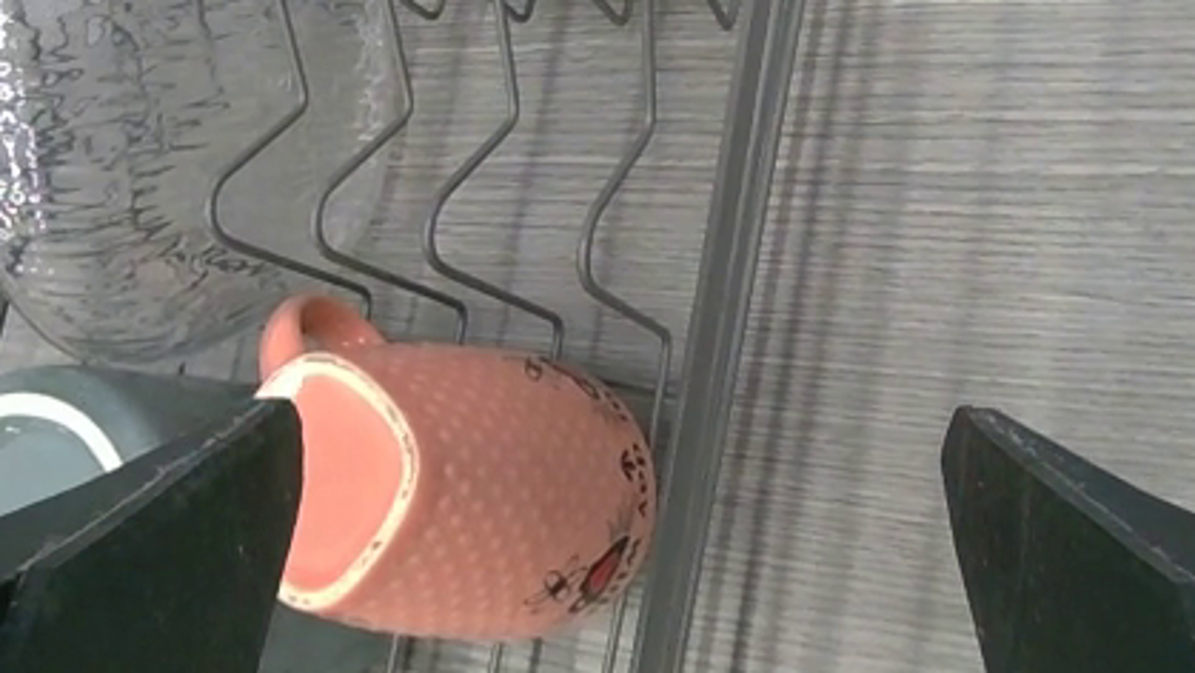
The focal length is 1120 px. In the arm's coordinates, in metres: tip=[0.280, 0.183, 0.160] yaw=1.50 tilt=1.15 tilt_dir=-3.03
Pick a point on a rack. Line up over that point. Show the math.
Rack: at (694, 437)
Spot straight below the gripper: (842, 498)
Offset right in the image ≈ -0.007 m
Offset up in the image ≈ 0.004 m
Image right, in the arm's axes = (cos(yaw), sin(yaw)) = (cos(1.50), sin(1.50)) = (0.071, 0.997)
Image up, in the arm's axes = (-sin(yaw), cos(yaw)) = (-0.997, 0.071)
Move = offset right · image right + offset up · image up = -0.007 · (0.071, 0.997) + 0.004 · (-0.997, 0.071) = (-0.004, -0.007) m
Goal = tip + move = (0.280, 0.183) + (-0.004, -0.007) = (0.276, 0.176) m
Length of the move = √((-0.004)² + (-0.007)²) = 0.008 m
Already lined up (within 0.02 m)? 0.008 < 0.02, so yes
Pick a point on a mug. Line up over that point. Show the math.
Mug: at (477, 480)
Spot straight below the gripper: (842, 498)
Offset right in the image ≈ -0.048 m
Offset up in the image ≈ -0.002 m
Image right, in the arm's axes = (cos(yaw), sin(yaw)) = (cos(1.50), sin(1.50)) = (0.071, 0.997)
Image up, in the arm's axes = (-sin(yaw), cos(yaw)) = (-0.997, 0.071)
Move = offset right · image right + offset up · image up = -0.048 · (0.071, 0.997) + (-0.002) · (-0.997, 0.071) = (-0.001, -0.048) m
Goal = tip + move = (0.280, 0.183) + (-0.001, -0.048) = (0.279, 0.135) m
Length of the move = √((-0.001)² + (-0.048)²) = 0.048 m
Already lined up (within 0.02 m)? 0.048 ≥ 0.02, so no
